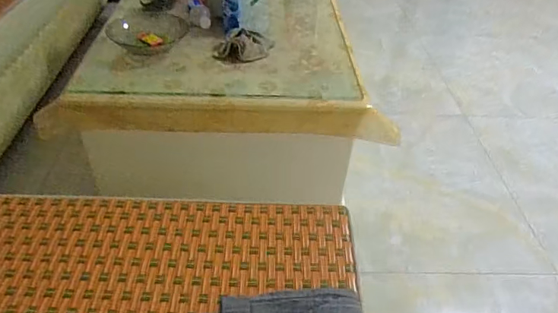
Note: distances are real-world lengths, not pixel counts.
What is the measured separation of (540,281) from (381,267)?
0.45m

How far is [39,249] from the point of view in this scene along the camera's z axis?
2.465ft

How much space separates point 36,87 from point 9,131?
30.9 centimetres

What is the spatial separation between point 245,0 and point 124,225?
83.4 cm

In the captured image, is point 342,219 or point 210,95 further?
point 210,95

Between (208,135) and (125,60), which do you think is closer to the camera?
(125,60)

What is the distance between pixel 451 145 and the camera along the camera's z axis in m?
1.78

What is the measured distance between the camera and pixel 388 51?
8.544 feet

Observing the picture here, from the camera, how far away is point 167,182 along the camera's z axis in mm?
1334

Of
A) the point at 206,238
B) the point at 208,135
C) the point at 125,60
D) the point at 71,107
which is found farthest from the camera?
the point at 208,135

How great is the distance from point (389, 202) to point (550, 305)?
55.0 cm

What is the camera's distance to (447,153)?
1.75 metres

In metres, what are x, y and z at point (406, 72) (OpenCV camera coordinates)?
(0.680, -0.449, 2.357)

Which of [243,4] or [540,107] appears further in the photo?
[540,107]

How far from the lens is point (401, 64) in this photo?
96.40 inches

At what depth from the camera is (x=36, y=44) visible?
1812 millimetres

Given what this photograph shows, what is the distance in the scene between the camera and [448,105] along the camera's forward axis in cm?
203.0

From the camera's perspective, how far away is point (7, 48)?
1577 millimetres

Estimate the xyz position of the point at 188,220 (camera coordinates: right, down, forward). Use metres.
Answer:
(-0.166, 0.119, 0.815)

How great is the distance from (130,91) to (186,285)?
1.943 feet

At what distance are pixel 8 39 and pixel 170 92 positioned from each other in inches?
34.74

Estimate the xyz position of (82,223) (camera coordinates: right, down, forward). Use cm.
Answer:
(-35.5, 12.2, 79.7)

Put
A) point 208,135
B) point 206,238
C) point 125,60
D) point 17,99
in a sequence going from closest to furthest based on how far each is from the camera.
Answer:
1. point 206,238
2. point 125,60
3. point 208,135
4. point 17,99
